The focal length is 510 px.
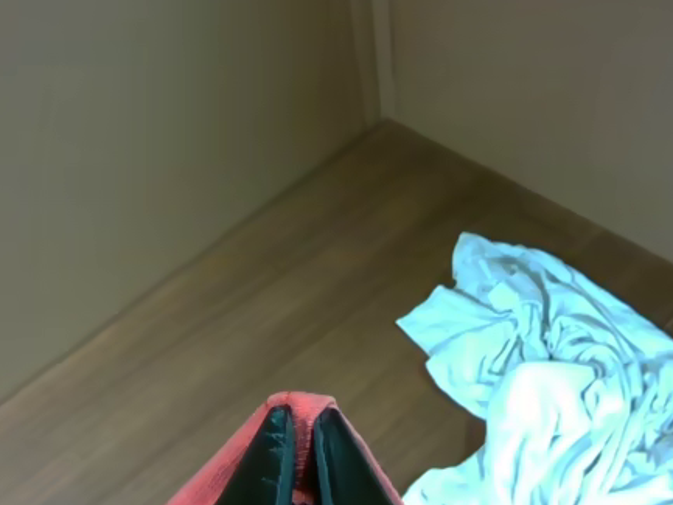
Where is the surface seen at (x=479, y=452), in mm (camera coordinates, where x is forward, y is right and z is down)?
(499, 138, 195)

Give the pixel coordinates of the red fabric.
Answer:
(305, 401)

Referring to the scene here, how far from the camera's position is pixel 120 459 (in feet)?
1.92

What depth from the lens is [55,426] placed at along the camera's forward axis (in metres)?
0.63

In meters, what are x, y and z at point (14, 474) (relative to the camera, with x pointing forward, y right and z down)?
(0.601, -0.396, 0.273)

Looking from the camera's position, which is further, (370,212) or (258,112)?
(370,212)

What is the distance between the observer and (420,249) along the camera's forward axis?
26.60 inches

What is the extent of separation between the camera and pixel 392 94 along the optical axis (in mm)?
800

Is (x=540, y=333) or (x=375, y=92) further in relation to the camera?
(x=375, y=92)

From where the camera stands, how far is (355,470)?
6.8 centimetres

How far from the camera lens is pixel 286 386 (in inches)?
23.53

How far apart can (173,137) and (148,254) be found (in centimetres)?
17.4

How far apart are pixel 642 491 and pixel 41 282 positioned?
0.67m

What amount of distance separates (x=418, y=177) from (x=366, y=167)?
0.293ft

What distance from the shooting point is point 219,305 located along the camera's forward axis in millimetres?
692

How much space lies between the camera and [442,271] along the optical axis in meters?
0.65

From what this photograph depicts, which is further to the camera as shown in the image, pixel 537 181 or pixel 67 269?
pixel 537 181

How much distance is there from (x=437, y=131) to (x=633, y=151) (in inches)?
11.23
